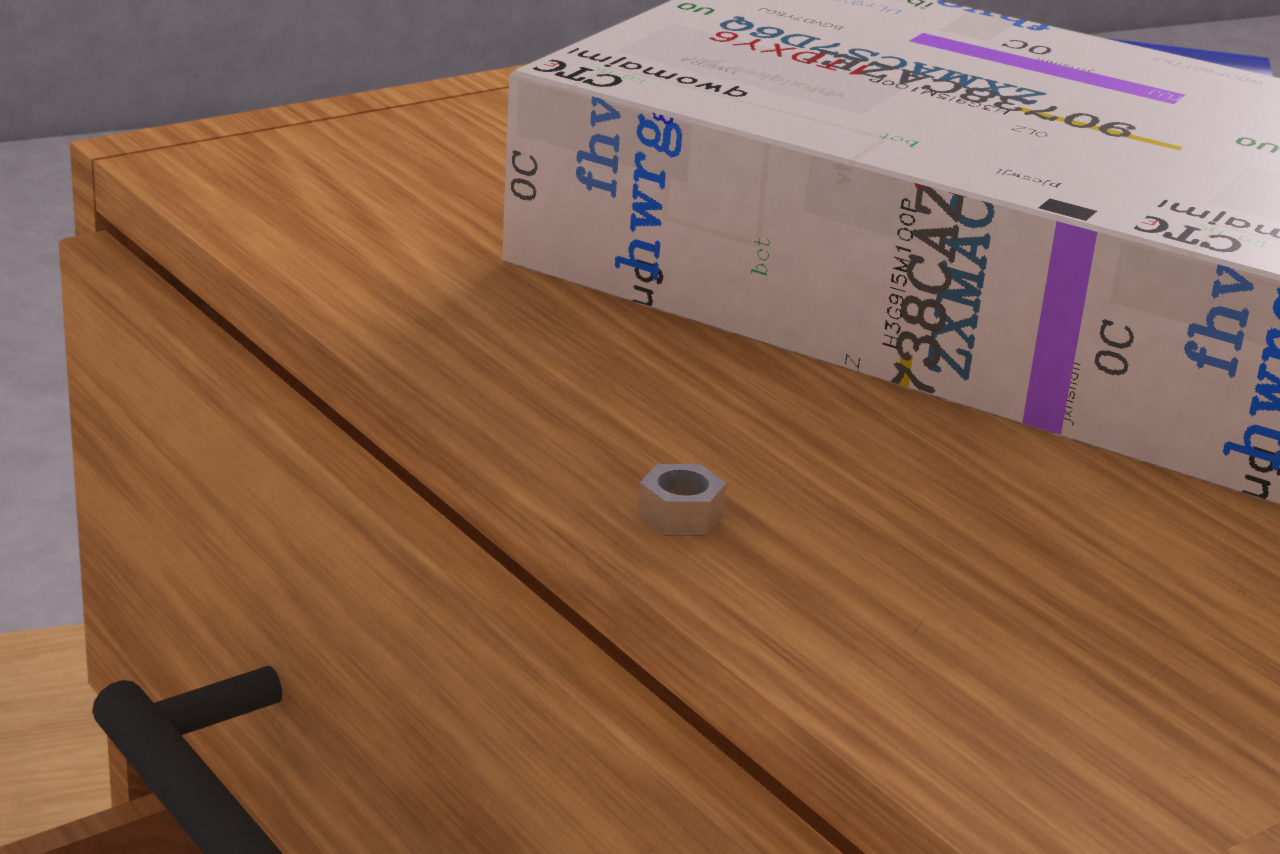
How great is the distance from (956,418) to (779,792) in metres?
0.150

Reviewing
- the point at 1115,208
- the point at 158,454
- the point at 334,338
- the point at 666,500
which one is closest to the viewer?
the point at 666,500

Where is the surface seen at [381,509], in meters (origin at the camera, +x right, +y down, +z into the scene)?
(-0.047, 0.015, 0.392)

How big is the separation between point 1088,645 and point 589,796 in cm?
8.4

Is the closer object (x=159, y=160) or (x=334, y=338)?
(x=334, y=338)

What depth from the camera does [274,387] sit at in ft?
1.414

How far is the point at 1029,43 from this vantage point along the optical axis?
1.558ft

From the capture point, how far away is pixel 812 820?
51.5 centimetres

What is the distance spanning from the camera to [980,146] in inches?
16.35

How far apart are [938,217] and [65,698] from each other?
96.5cm

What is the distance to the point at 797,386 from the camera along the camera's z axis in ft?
1.361

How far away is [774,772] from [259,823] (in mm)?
183

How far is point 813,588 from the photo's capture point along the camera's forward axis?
35.1cm

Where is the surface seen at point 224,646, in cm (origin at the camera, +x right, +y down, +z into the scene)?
(-9.0, 4.7, 46.4)

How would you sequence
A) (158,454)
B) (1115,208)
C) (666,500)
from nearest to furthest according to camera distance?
(666,500) → (1115,208) → (158,454)

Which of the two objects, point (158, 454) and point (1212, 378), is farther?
point (158, 454)

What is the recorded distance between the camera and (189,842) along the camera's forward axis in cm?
57.6

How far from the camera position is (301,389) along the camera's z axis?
53.5cm

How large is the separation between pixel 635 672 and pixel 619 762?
0.741 ft

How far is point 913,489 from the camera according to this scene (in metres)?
0.382

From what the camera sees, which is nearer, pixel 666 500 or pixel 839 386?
pixel 666 500

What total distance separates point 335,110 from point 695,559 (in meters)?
0.217

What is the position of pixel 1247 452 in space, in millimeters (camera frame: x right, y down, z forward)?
(108, 5, 384)
